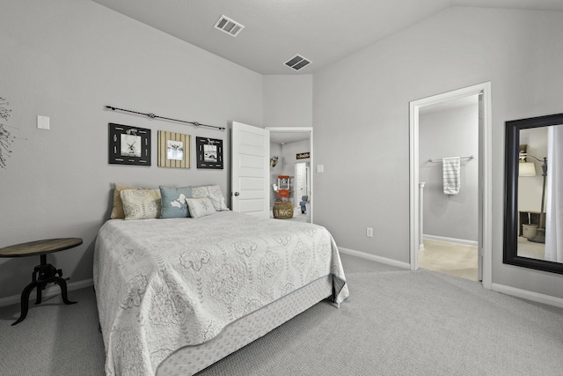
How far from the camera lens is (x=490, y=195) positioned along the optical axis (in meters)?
2.42

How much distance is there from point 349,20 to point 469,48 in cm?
137

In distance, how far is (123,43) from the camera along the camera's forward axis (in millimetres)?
2803

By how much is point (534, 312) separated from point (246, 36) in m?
4.23

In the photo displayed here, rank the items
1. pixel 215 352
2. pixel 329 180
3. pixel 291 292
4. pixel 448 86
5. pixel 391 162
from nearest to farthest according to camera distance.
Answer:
pixel 215 352
pixel 291 292
pixel 448 86
pixel 391 162
pixel 329 180

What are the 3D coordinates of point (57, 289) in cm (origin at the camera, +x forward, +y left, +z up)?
(237, 226, -102)

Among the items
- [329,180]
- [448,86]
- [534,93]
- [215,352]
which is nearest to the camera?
[215,352]

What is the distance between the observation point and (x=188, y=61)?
3367mm

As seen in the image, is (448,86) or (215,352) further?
(448,86)

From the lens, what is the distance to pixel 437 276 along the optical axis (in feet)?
9.11

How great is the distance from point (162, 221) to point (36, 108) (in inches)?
63.7

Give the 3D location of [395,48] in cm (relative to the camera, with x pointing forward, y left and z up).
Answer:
(316, -154, 187)

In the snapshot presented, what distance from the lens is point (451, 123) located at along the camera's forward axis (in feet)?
15.1

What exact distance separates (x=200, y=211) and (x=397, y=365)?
7.27 feet

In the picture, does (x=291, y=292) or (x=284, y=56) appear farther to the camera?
(x=284, y=56)

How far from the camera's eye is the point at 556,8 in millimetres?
2068

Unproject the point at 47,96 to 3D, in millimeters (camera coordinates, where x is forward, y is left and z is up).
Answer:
(2328, 2322, 909)

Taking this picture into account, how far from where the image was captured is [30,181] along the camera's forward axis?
7.35 feet

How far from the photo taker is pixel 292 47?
3.45m

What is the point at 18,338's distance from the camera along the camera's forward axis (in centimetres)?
163

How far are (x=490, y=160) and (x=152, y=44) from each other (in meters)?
4.19

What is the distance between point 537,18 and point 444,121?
2671 mm
